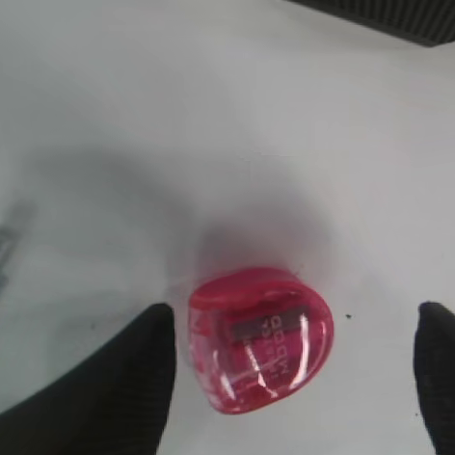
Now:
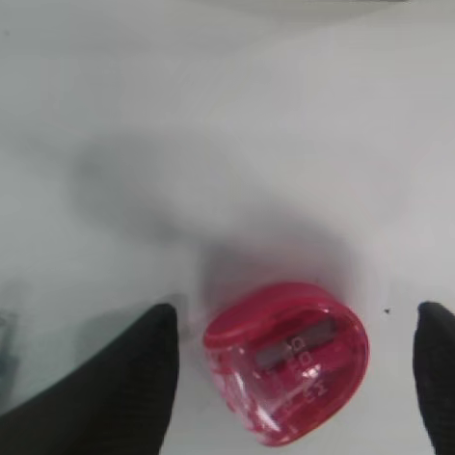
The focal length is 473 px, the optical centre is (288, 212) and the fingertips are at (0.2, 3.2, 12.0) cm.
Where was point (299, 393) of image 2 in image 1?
[265, 368]
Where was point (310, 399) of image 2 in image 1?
[274, 375]
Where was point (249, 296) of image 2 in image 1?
[233, 273]
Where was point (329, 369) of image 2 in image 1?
[294, 351]
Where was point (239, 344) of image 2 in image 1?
[220, 311]
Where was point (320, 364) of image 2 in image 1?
[287, 346]
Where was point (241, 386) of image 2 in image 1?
[213, 350]
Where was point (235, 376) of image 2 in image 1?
[210, 340]
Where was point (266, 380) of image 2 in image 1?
[237, 350]
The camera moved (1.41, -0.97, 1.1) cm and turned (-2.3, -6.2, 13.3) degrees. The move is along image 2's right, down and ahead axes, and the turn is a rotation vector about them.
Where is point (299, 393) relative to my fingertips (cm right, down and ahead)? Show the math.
Match in image 1: (265, 368)
Lens distortion: small
Corrected for the turn = (265, 368) rotated by (2.3, 6.2, -13.3) degrees = (350, 343)
Parallax in x = 350 − 299 = 51 px
Pixels from centre = 350 − 288 = 62 px
Depth = (focal length × move right − pixels from centre × move ahead) ÷ parallax = (473 × 1.41 − 62 × 1.1) ÷ 51 = (666.93 − 68.2) ÷ 51 = 598.73 ÷ 51 = 11.7 cm
Right of the camera = (x − centre x) × depth ÷ focal length = (299 − 288) × 11.7 ÷ 473 = 0.3 cm
Down from the camera = (y − centre y) × depth ÷ focal length = (393 − 212) × 11.7 ÷ 473 = 4.5 cm
From the fingertips = (right, down, depth) − fingertips = (0.3, 4.5, 11.7) − (0.2, 3.2, 12.0) = (0.1, 1.3, -0.3) cm
Between the fingers? maybe
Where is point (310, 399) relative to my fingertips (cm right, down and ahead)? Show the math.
Match in image 1: (274, 375)
Lens distortion: small
Corrected for the turn = (274, 375) rotated by (2.3, 6.2, -13.3) degrees = (360, 348)
Parallax in y = 348 − 399 = -51 px
Pixels from centre = 348 − 212 = 136 px
Depth = (focal length × move down − pixels from centre × move ahead) ÷ parallax = (473 × (-0.97) − 136 × 1.1) ÷ (-51) = (-458.81 − 149.6) ÷ (-51) = -608.41 ÷ (-51) = 11.9 cm
Right of the camera = (x − centre x) × depth ÷ focal length = (310 − 288) × 11.9 ÷ 473 = 0.6 cm
Down from the camera = (y − centre y) × depth ÷ focal length = (399 − 212) × 11.9 ÷ 473 = 4.7 cm
From the fingertips = (right, down, depth) − fingertips = (0.6, 4.7, 11.9) − (0.2, 3.2, 12.0) = (0.4, 1.5, -0.1) cm
Between the fingers? maybe
